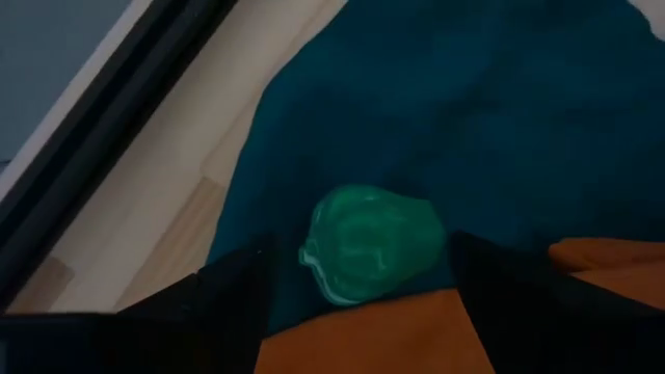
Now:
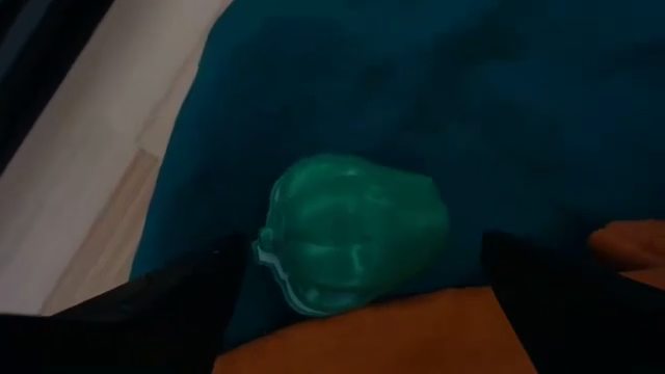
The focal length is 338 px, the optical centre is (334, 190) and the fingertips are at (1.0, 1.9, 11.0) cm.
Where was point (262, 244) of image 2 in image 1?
[307, 250]
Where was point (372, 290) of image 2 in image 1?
[387, 285]
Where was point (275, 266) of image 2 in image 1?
[316, 266]
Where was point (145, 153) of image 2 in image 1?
[207, 179]
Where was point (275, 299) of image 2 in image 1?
[313, 293]
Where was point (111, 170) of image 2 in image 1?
[180, 192]
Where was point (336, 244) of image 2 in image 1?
[365, 250]
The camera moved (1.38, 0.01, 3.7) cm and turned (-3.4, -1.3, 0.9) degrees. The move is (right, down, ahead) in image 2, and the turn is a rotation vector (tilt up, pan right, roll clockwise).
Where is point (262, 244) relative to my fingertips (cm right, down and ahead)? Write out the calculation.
Same point in image 1: (307, 250)
Lens distortion: small
Corrected for the turn = (307, 250) rotated by (3.4, 1.3, -0.9) degrees = (316, 230)
Disparity in x = 316 - 262 = 54 px
Pixels from centre = 316 - 334 = -18 px
Depth = (focal length · move right - pixels from centre · move ahead) / disparity = (338 · 1.38 - (-18) · 3.7) / 54 = (466.44 - (-66.6)) / 54 = 533.04 / 54 = 9.9 cm
Right of the camera = (x - centre x) · depth / focal length = (262 - 334) · 9.9 / 338 = -2.1 cm
Down from the camera = (y - centre y) · depth / focal length = (244 - 190) · 9.9 / 338 = 1.6 cm
From the fingertips = (right, down, depth) - fingertips = (-2.1, 1.6, 9.9) - (1.0, 1.9, 11.0) = (-3.1, -0.3, -1.1) cm
Between the fingers? maybe
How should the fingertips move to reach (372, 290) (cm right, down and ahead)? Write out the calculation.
Same point in image 1: (387, 285)
Lens distortion: small
Corrected for the turn = (387, 285) rotated by (3.4, 1.3, -0.9) degrees = (395, 263)
Disparity in y = 263 - 290 = -27 px
Pixels from centre = 263 - 190 = 73 px
Depth = (focal length · move down - pixels from centre · move ahead) / disparity = (338 · 0.01 - 73 · 3.7) / (-27) = (3.38 - 270.1) / (-27) = -266.72 / (-27) = 9.9 cm
Right of the camera = (x - centre x) · depth / focal length = (372 - 334) · 9.9 / 338 = 1.1 cm
Down from the camera = (y - centre y) · depth / focal length = (290 - 190) · 9.9 / 338 = 2.9 cm
From the fingertips = (right, down, depth) - fingertips = (1.1, 2.9, 9.9) - (1.0, 1.9, 11.0) = (0.1, 1.0, -1.1) cm
Between the fingers? yes
